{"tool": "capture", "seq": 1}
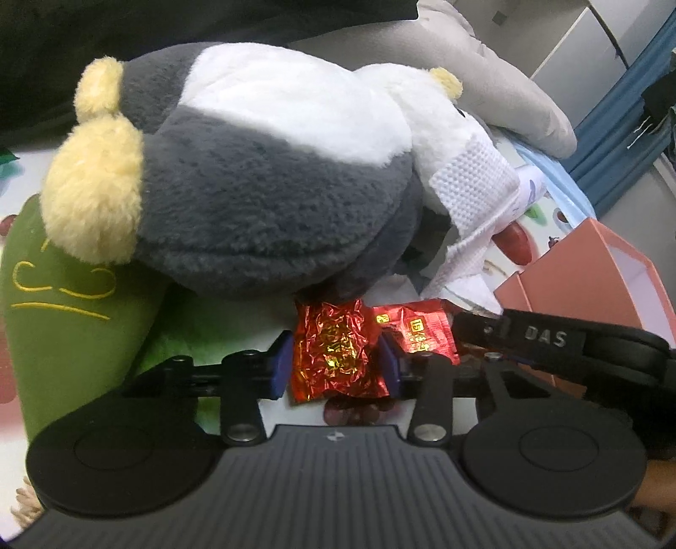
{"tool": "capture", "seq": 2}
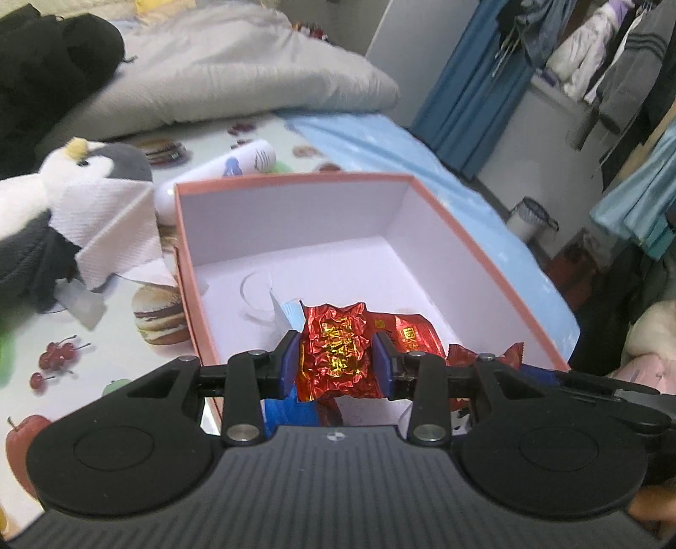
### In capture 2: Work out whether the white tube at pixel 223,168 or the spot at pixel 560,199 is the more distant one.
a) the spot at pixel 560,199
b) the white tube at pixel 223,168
a

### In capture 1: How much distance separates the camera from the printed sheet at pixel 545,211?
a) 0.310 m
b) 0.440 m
b

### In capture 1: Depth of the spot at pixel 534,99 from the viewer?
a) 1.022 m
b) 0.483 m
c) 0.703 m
b

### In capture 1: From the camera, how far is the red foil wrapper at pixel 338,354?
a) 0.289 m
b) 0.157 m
b

